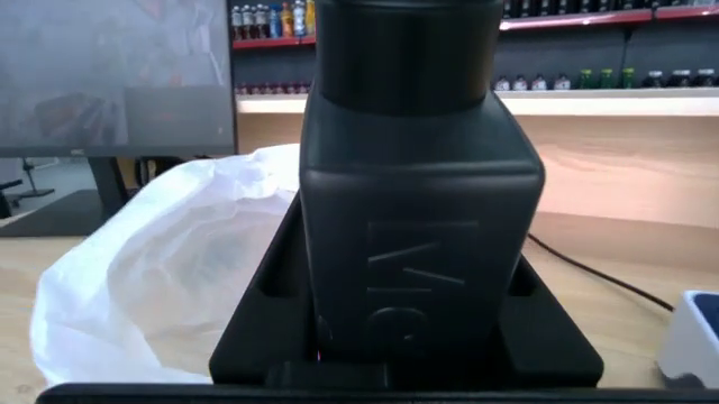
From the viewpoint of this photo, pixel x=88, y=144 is 557 mm away.
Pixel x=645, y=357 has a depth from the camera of 278 mm.
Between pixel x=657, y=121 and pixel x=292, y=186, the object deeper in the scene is pixel x=657, y=121.
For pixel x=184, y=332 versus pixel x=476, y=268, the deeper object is pixel x=184, y=332.
